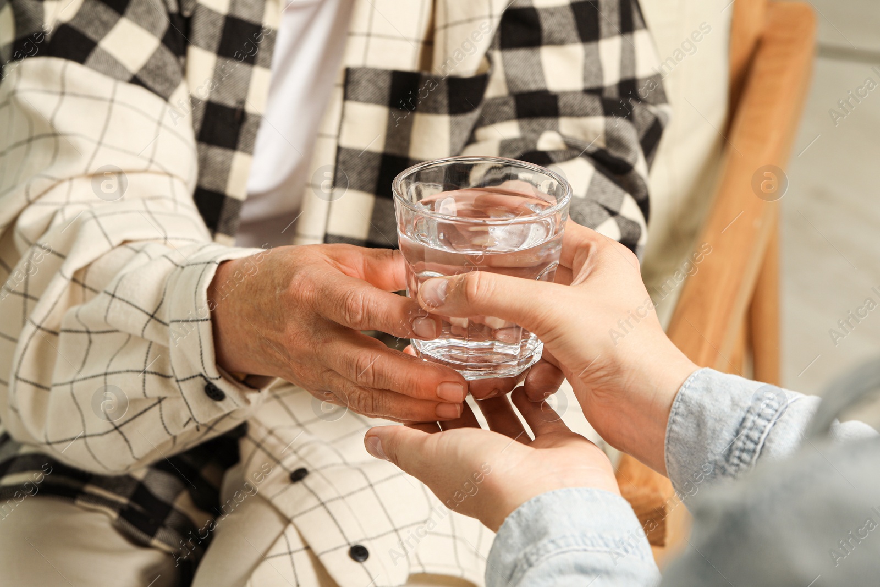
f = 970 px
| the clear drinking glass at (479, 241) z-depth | 40.1 cm |
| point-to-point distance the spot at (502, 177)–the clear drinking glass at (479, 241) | 5.7 cm |
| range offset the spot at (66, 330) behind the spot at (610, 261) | 9.4 cm |
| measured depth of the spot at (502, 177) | 44.7 cm |
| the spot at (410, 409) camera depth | 43.9 cm |
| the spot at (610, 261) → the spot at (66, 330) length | 30.4 cm |
